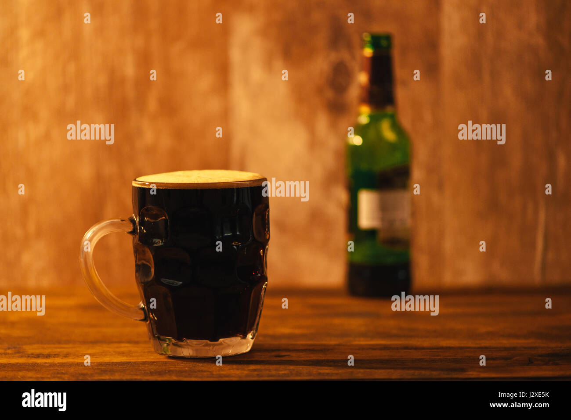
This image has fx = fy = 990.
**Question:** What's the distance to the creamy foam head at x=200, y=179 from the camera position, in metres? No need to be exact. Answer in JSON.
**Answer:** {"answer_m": 0.69}

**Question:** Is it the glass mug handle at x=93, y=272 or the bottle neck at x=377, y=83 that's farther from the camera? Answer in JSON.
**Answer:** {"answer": "bottle neck"}

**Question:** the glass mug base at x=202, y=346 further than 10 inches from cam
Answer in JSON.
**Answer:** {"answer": true}

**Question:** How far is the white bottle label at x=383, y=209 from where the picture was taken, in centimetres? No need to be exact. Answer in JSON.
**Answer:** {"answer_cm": 87}

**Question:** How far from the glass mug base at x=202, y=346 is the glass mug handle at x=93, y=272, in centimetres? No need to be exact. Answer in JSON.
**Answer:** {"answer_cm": 9}

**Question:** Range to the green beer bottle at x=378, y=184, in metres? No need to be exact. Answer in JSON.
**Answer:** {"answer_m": 0.87}

